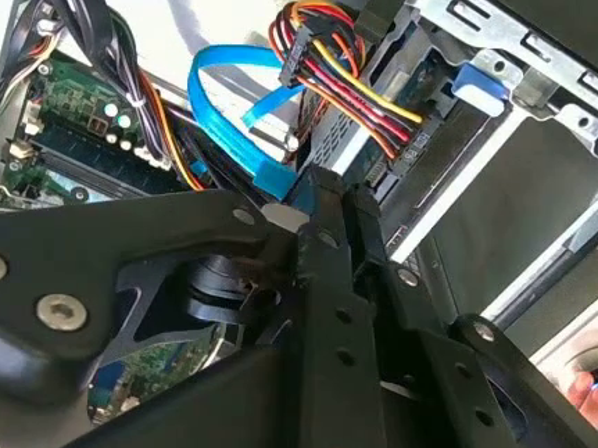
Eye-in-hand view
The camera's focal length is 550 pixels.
depth of the surface at column 24, row 154
I'd say 329 mm.
Give me the depth of the surface at column 393, row 199.
Estimated at 205 mm.
how far the surface at column 426, row 187 from the surface at column 393, row 199
Looks like 13 mm.
Tell me the distance from the viewpoint to the surface at column 3, row 25.
Maybe 163 mm.
Find the real distance, not the image one, between the surface at column 498, row 229 and the surface at column 179, row 333.
It comes to 197 mm.
Which is the closer of the two, the surface at column 591, row 383 or the surface at column 498, row 229?
The surface at column 498, row 229 is nearer the lens.
